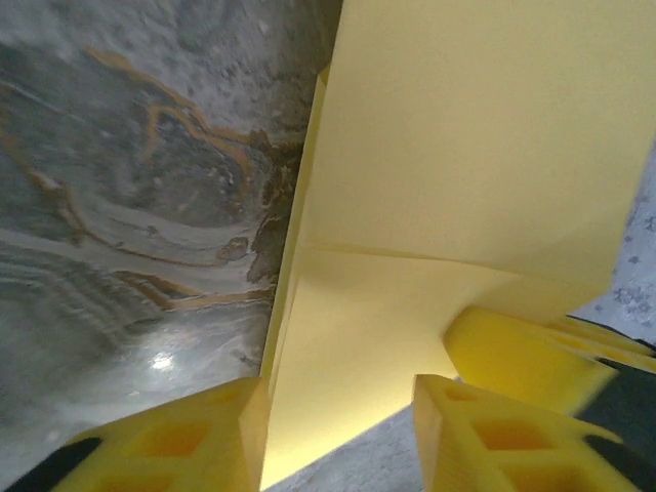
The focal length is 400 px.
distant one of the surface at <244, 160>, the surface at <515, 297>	The surface at <515, 297>.
